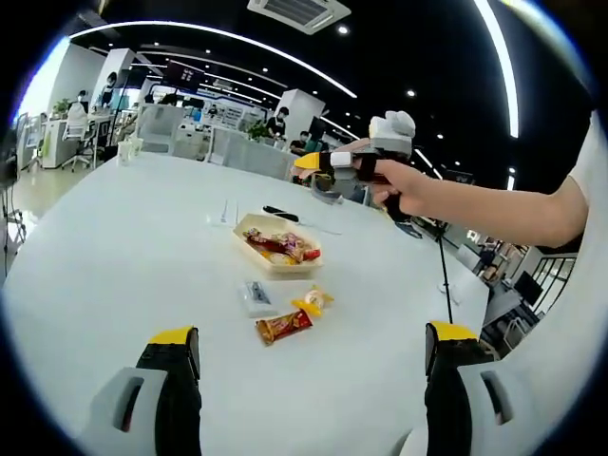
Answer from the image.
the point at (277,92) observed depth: 5.198 m
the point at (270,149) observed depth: 1.124 m
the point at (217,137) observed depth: 1.634 m
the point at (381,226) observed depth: 1.140 m
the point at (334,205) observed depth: 1.101 m
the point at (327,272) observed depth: 0.457 m
